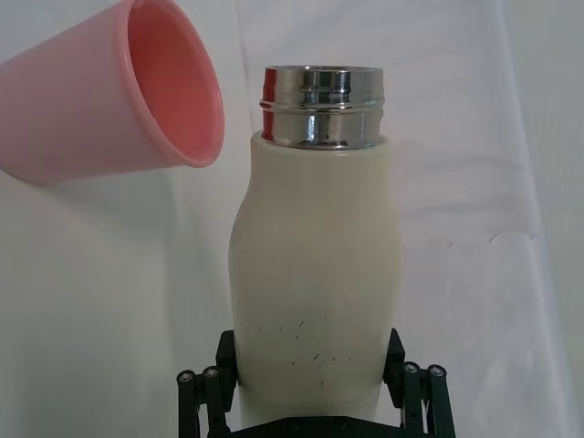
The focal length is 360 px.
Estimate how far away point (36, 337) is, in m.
0.153
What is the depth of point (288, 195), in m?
0.108
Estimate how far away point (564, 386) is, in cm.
35.6
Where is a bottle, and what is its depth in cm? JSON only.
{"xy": [315, 246], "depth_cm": 11.0}
